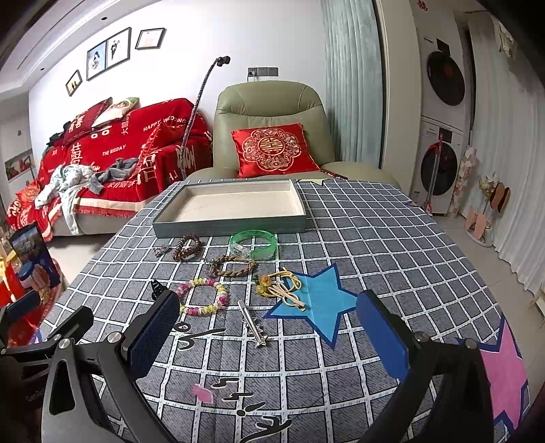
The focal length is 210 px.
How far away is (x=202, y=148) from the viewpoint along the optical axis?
1.421 meters

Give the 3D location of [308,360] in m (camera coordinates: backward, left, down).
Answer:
(-0.179, -0.042, 0.128)

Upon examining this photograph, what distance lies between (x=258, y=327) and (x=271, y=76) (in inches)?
74.11

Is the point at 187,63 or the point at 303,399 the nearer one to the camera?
the point at 303,399

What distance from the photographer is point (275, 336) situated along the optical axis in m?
0.206

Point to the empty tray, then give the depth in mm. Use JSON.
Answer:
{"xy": [231, 208], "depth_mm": 465}

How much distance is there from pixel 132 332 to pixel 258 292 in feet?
0.653

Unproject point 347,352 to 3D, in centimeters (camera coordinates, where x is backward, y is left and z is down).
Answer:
(-18.1, -8.5, 12.5)

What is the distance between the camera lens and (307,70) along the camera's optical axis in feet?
4.571

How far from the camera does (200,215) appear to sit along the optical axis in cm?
43.7

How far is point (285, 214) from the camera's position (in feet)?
1.420

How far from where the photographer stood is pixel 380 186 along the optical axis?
58.1cm

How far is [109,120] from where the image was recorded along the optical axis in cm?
127.4

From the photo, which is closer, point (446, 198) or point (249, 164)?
point (249, 164)

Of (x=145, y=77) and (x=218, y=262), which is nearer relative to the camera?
(x=218, y=262)

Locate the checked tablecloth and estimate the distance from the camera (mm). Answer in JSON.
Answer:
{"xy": [358, 238], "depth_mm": 353}

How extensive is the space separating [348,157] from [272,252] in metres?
1.178

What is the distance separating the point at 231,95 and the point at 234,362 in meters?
1.423

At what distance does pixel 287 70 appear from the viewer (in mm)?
1398
